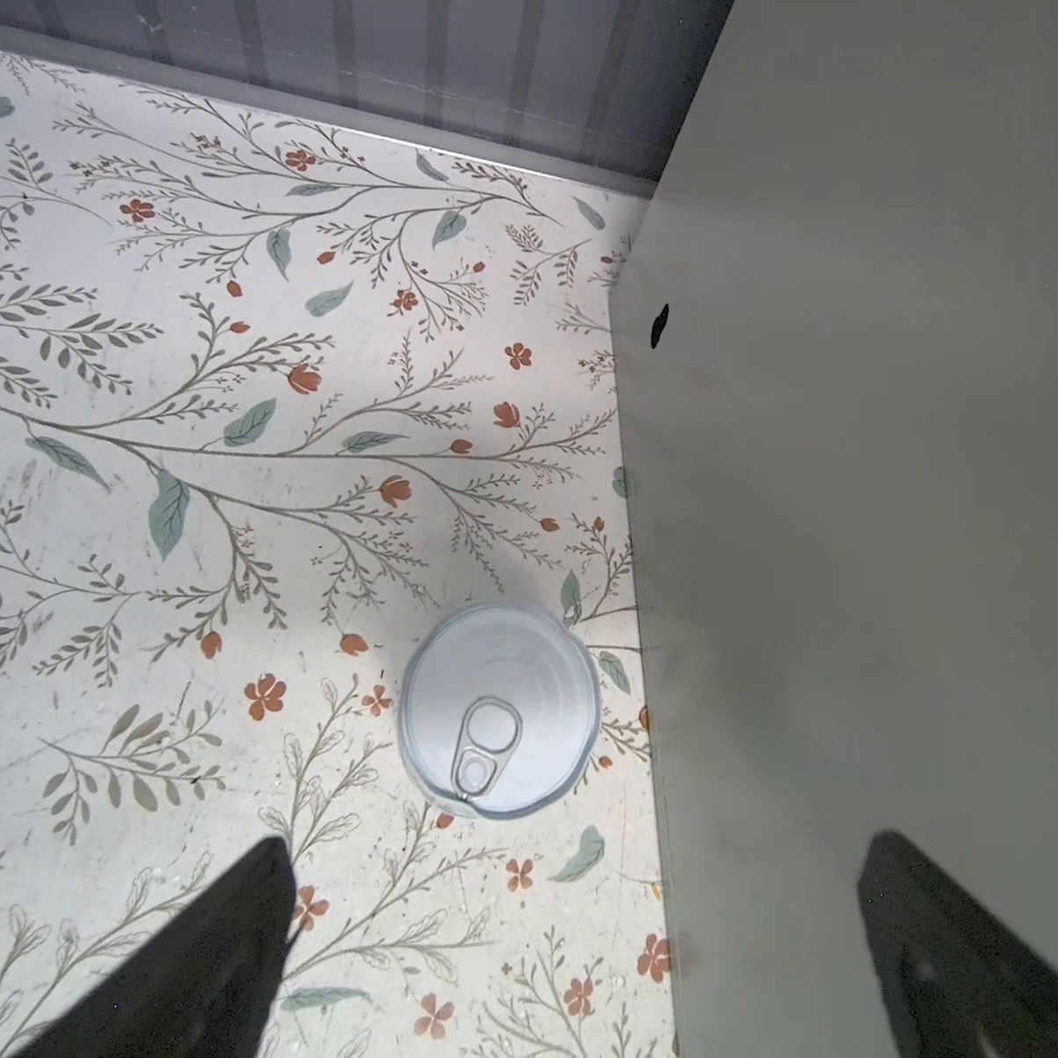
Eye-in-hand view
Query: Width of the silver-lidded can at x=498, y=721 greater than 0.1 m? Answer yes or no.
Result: no
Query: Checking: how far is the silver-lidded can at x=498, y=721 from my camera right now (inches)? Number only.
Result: 8.6
